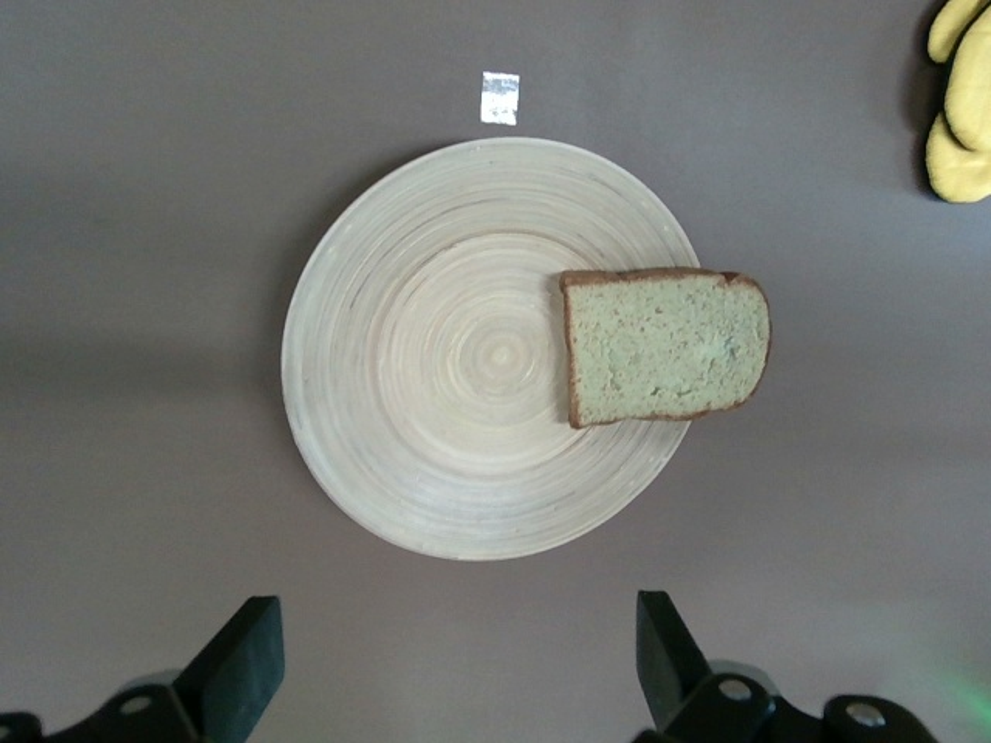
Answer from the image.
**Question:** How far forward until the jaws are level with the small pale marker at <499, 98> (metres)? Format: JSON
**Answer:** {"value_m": 0.238}

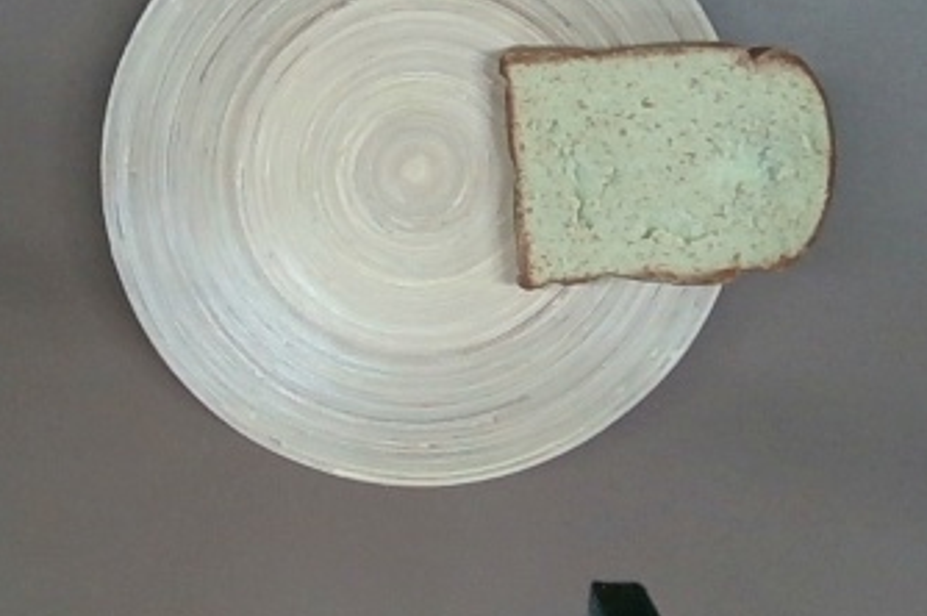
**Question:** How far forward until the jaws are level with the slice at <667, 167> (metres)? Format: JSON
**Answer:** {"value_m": 0.323}

